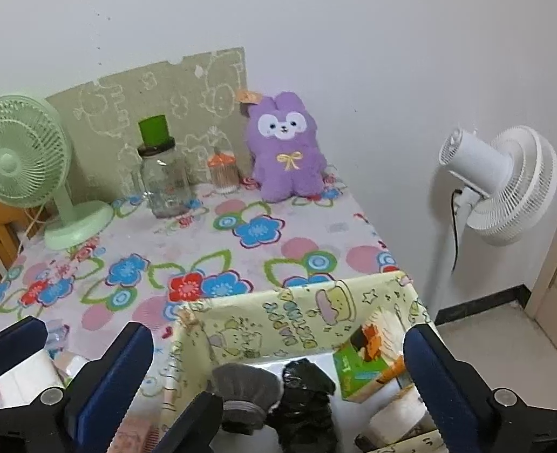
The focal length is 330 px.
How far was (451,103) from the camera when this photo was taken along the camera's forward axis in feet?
2.299

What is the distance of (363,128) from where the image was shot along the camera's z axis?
2.351 ft

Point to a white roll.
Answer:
(394, 417)

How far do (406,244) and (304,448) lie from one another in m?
0.781

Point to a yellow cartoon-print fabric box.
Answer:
(297, 314)

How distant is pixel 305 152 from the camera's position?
59.9 centimetres

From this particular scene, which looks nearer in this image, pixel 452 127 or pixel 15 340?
pixel 15 340

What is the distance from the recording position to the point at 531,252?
1005 mm

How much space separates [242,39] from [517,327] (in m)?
1.402

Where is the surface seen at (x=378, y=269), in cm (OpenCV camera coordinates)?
(13.3, 5.6, 42.6)

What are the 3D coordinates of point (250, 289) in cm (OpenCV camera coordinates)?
(-3.6, 8.0, 42.2)

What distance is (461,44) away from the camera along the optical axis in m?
0.622

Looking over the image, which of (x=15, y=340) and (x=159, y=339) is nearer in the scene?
(x=15, y=340)

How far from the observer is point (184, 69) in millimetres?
606

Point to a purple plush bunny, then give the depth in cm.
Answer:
(289, 147), 59.2 cm

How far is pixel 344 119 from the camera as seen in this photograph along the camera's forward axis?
0.701m

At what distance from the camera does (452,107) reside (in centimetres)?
70.5

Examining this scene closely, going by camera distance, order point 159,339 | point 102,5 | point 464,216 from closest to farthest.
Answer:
1. point 159,339
2. point 102,5
3. point 464,216

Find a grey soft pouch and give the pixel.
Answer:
(245, 387)

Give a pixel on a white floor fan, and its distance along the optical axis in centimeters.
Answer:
[502,184], 59.5 centimeters

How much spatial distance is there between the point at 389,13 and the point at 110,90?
2.027ft

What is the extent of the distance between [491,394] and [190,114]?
69.7 centimetres
